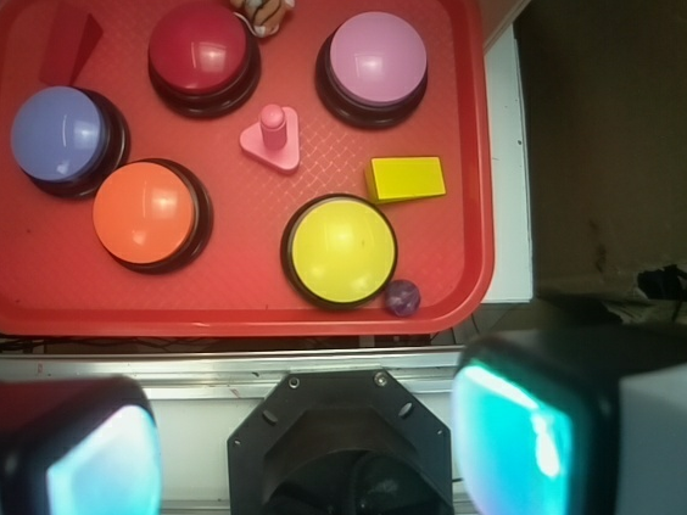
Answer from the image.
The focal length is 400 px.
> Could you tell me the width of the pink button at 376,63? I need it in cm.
7.3 cm
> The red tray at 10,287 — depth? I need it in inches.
11.7 in
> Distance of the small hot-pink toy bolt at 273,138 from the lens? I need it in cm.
26.9 cm
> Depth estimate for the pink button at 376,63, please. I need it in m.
0.279 m
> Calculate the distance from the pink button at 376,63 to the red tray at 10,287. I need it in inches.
12.6 in
